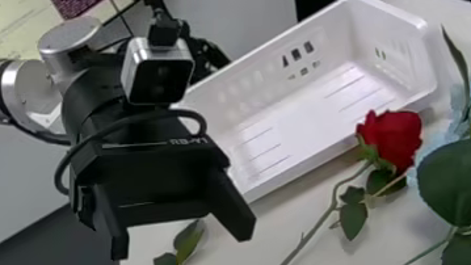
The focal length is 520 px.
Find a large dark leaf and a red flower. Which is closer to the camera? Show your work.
Large dark leaf: pixel (466, 181), depth ≈ 49.4 cm
Red flower: pixel (399, 141), depth ≈ 62.4 cm
Compare the depths: 49.4 < 62.4
Answer: large dark leaf
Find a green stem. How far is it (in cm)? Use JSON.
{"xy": [302, 243], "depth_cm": 65.2}
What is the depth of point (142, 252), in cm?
82.0
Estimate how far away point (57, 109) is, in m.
0.529
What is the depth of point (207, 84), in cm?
92.0
